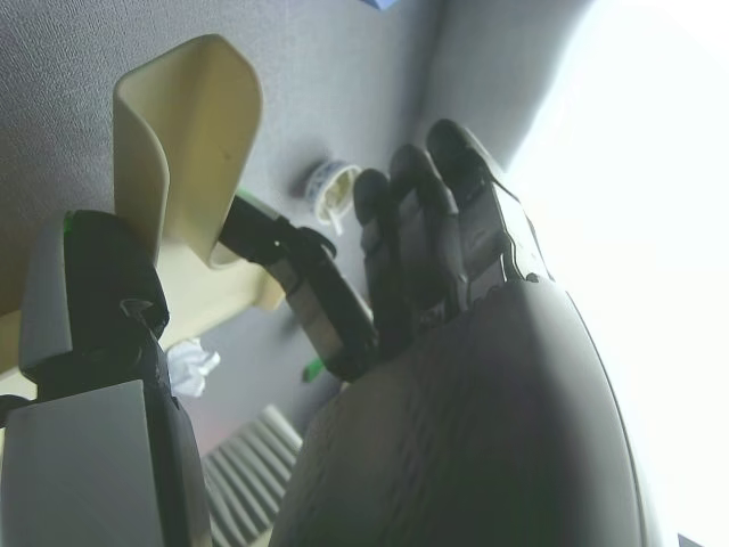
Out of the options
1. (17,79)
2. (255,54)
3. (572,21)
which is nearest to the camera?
(17,79)

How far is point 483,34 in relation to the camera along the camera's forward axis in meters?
0.243

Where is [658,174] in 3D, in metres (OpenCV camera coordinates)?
(0.191, -0.082, 0.264)

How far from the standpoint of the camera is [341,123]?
23.5 cm

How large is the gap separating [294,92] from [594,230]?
264 mm

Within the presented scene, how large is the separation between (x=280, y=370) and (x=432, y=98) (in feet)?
1.014

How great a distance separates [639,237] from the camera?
30.6cm

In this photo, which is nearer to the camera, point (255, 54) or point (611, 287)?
point (255, 54)

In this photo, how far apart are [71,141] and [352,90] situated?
150 millimetres

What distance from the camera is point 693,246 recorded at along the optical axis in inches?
11.31

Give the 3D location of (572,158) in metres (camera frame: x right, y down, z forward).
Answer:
(0.138, -0.100, 0.284)

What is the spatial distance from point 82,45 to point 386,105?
0.627 feet

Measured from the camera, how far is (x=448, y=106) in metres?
0.294

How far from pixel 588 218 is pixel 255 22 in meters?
0.281

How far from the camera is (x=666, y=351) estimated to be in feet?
1.209

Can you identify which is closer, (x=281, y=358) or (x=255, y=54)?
(x=255, y=54)

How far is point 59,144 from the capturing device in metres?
0.118

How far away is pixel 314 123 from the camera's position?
21.5 cm

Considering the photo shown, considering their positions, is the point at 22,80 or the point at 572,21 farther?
the point at 572,21

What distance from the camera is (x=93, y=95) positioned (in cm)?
11.7

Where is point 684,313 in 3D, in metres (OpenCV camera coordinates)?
(0.262, 0.020, 0.331)

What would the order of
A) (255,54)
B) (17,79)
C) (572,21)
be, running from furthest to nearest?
1. (572,21)
2. (255,54)
3. (17,79)

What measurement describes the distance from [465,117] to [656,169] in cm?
14.1
